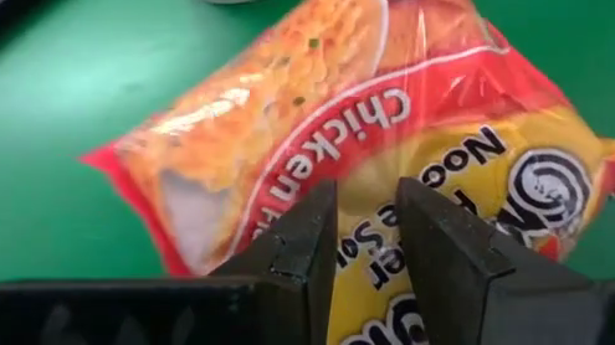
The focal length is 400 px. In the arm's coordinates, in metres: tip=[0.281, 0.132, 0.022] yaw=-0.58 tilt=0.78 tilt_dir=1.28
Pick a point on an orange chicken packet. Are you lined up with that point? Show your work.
Orange chicken packet: pixel (354, 134)
Going straight down, the gripper lands at: (369, 195)
Gap right in the image ≈ -0.002 m
Gap up in the image ≈ 0.016 m
Image right, in the arm's axes = (cos(yaw), sin(yaw)) = (cos(-0.58), sin(-0.58)) = (0.836, -0.548)
Image up, in the arm's axes = (-sin(yaw), cos(yaw)) = (0.548, 0.836)
Move = gap right × image right + gap up × image up = -0.002 × (0.836, -0.548) + 0.016 × (0.548, 0.836) = (0.007, 0.014) m
Goal = tip + move = (0.281, 0.132) + (0.007, 0.014) = (0.288, 0.146) m
Distance to move = √(0.007² + 0.014²) = 0.016 m
Lined up (within 0.02 m)? 0.016 < 0.02, so yes
